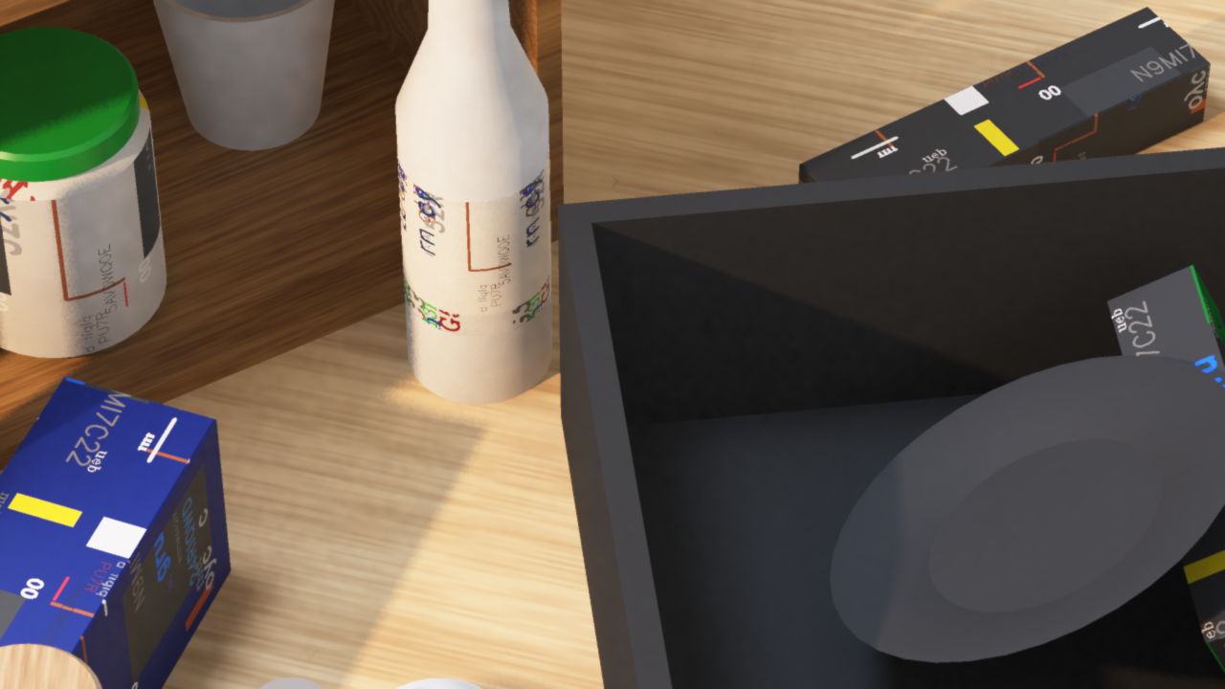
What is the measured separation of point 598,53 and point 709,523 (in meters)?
0.288

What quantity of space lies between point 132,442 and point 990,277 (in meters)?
0.349

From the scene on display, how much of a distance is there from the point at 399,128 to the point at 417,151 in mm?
14

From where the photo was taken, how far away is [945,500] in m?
1.668

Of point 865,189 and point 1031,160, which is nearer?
point 865,189

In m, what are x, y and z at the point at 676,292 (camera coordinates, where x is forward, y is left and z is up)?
(1.714, -0.025, 0.021)

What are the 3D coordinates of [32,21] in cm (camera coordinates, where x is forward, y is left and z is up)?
(189.7, 25.4, 14.1)

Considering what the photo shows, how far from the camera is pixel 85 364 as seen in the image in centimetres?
177.9

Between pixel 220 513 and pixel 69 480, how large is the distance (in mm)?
77

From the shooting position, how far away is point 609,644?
1.629 m

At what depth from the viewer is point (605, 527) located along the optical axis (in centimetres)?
159.8

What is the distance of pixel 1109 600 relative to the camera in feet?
5.115

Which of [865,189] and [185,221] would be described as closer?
[865,189]

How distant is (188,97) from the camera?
1859 millimetres

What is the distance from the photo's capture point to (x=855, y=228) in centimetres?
170.1

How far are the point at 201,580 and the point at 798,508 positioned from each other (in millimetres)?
241

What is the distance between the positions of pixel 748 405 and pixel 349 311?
0.570 feet

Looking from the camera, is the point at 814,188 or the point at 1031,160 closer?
the point at 814,188

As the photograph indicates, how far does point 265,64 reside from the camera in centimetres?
182.4

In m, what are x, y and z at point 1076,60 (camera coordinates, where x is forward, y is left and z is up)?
(1.872, -0.200, 0.122)

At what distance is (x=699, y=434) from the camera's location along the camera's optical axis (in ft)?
5.783
